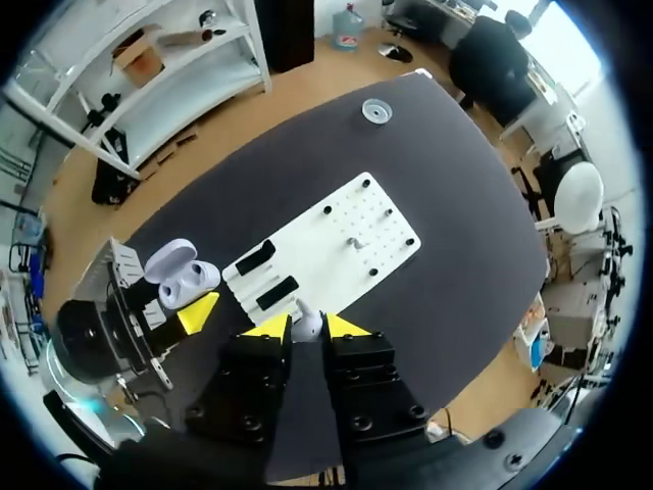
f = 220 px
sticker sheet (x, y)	not in frame
white board pixel	(337,240)
